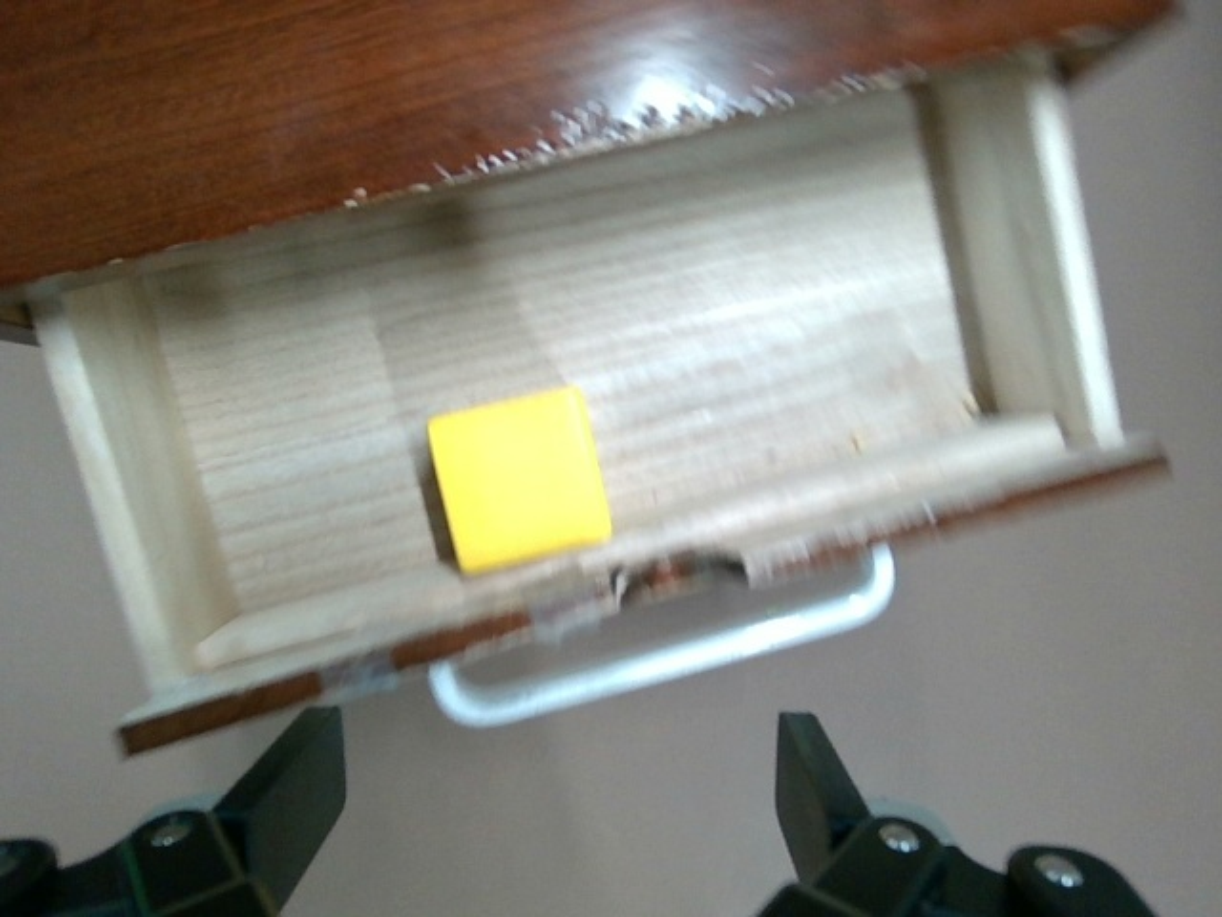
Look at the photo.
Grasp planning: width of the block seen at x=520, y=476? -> The width of the block seen at x=520, y=476 is 4.8 cm.
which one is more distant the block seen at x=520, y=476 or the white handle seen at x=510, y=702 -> Of the block seen at x=520, y=476 and the white handle seen at x=510, y=702, the one with the larger depth is the white handle.
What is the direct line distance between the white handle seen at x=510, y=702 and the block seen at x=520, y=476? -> Taking depth into account, the white handle seen at x=510, y=702 and the block seen at x=520, y=476 are 11.1 cm apart.
